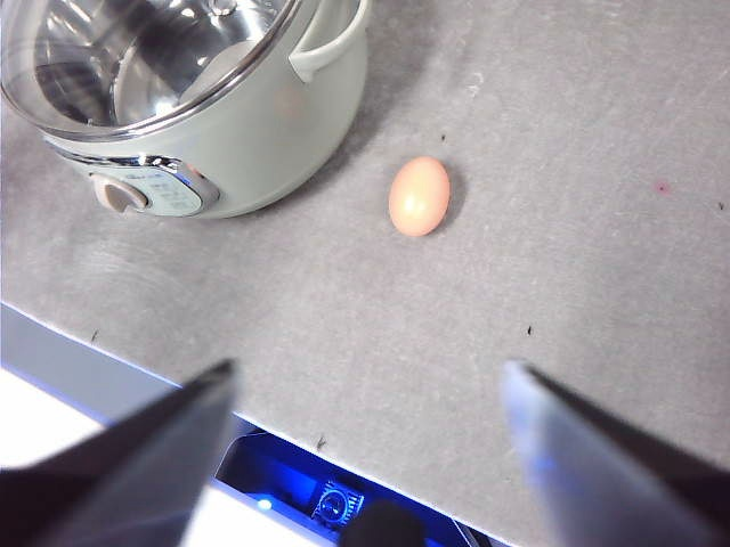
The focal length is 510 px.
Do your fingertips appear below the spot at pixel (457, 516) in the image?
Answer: No.
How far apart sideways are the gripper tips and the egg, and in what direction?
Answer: About 35 mm to the right, I think.
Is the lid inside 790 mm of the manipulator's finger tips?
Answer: yes
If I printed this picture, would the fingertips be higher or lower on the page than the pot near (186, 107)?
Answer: In the picture, the fingertips appear lower than the pot near (186, 107).
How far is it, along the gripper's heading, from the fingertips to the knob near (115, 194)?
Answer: I'd say 234 mm.
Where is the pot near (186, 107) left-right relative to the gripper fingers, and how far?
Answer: It's 108 mm to the left.
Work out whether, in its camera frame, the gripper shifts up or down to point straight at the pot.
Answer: Up in the wrist-cam view.
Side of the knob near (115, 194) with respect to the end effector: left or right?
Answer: Left!
